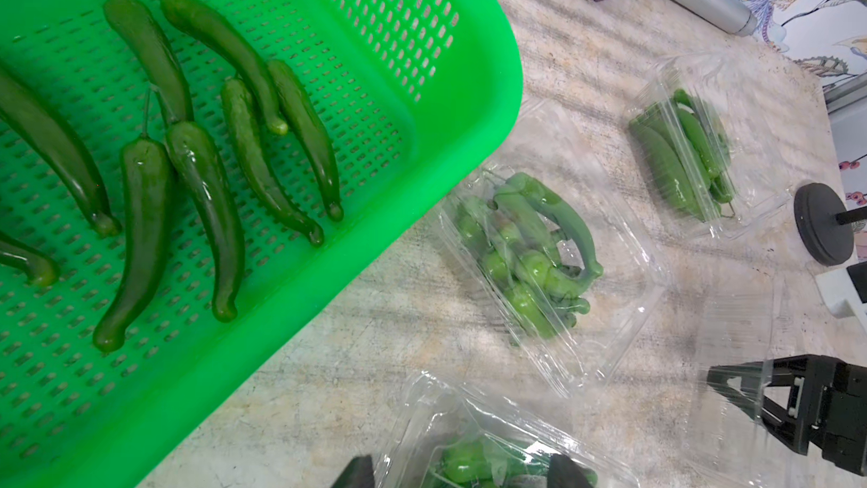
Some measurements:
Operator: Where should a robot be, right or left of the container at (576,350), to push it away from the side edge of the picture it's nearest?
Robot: Right.
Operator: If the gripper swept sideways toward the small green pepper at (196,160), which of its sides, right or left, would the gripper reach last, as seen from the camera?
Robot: Left.
